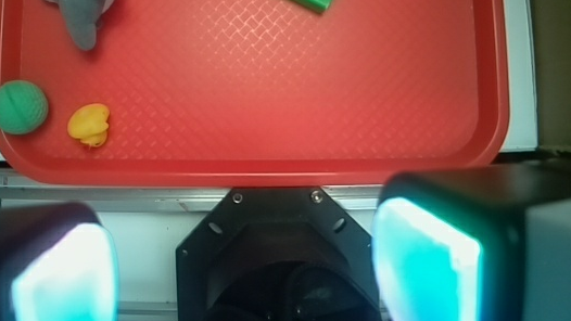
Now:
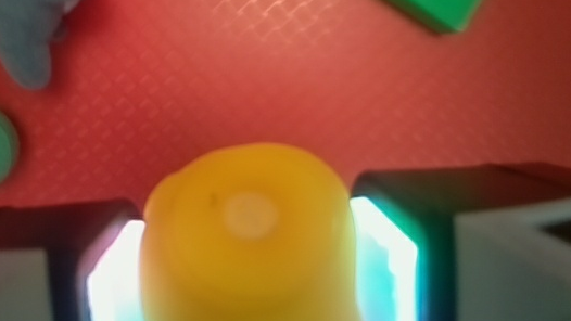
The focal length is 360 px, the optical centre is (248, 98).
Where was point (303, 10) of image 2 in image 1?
[237, 5]
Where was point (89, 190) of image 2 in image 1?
[113, 120]
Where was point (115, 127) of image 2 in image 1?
[130, 79]
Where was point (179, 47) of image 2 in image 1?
[167, 30]
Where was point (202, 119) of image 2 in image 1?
[181, 72]
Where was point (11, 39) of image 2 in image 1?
[78, 18]
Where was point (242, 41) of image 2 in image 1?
[203, 25]
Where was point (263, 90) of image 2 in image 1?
[217, 52]
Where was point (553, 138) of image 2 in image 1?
[409, 73]
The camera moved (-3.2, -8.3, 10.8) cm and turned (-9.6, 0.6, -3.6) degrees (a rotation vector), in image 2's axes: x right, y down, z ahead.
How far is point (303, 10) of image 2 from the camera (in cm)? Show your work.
Match in image 1: (237, 5)
Lens distortion: small
With the camera's turn undone = (237, 5) rotated by (9.6, -0.6, 3.6) degrees = (241, -64)
Parallax in y = -64 − 10 = -74 px
Pixels from centre = -64 − 98 = -162 px
Depth = (focal length × move down − pixels from centre × move ahead) / parallax = (360 × (-8.3) − (-162) × 10.8) / (-74) = (-2988 − (-1749.6)) / (-74) = -1238.4 / (-74) = 16.7 cm
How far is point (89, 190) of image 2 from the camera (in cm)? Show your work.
Match in image 1: (113, 120)
Lens distortion: small
With the camera's turn undone = (113, 120) rotated by (9.6, -0.6, 3.6) degrees = (109, 51)
Parallax in y = 51 − 190 = -139 px
Pixels from centre = 51 − 98 = -47 px
Depth = (focal length × move down − pixels from centre × move ahead) / parallax = (360 × (-8.3) − (-47) × 10.8) / (-139) = (-2988 − (-507.6)) / (-139) = -2480.4 / (-139) = 17.8 cm
